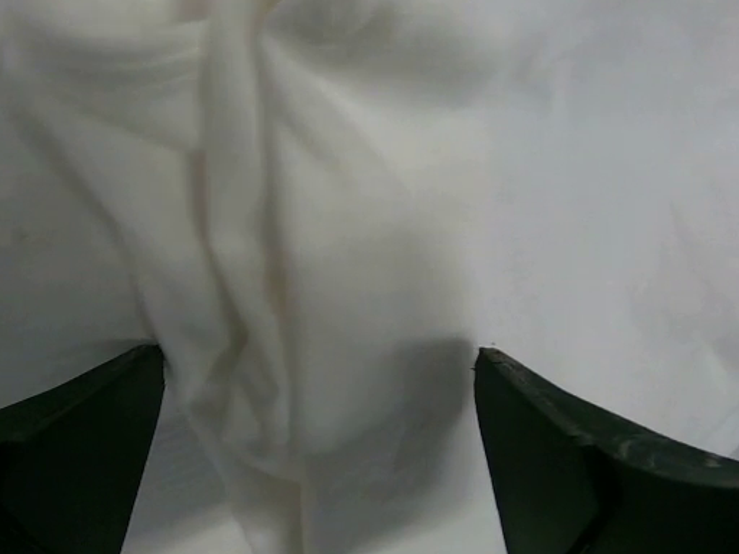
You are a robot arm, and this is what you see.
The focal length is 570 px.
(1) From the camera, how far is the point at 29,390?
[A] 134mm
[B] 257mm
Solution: [A]
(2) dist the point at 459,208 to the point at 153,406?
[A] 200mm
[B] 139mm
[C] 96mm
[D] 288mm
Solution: [C]
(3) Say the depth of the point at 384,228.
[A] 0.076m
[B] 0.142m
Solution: [B]
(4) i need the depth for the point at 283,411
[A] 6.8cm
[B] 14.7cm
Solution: [B]
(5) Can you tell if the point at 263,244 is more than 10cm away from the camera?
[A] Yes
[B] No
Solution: [A]
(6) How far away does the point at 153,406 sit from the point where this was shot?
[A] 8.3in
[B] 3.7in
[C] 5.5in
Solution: [C]
